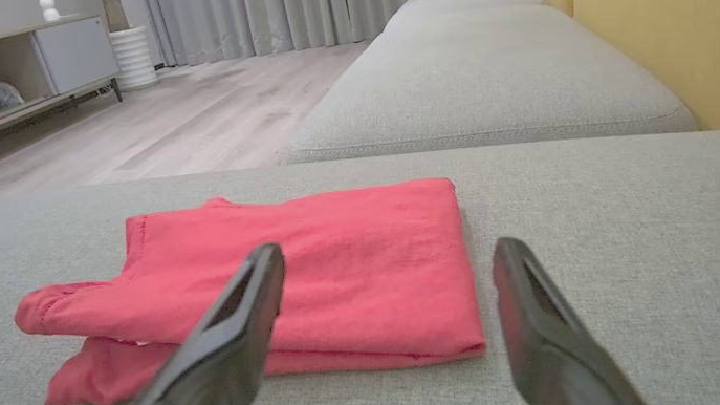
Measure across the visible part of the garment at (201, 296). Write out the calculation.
Actual size ≈ 22.2 cm
Opposite edges: (16, 319), (468, 264)
Size in the image = √((468 - 16)² + (319 - 264)²) = 455 px
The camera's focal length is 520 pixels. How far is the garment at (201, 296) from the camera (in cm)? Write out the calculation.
Distance from the camera = focal length × actual size / size in the image = 520 × 22.2 / 455 = 25.4 cm
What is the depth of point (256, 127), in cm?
208.5
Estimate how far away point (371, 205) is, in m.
0.306
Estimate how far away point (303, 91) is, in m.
2.575
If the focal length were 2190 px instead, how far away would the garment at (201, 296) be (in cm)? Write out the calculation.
Distance from the camera = focal length × actual size / size in the image = 2190 × 22.2 / 455 = 106.9 cm
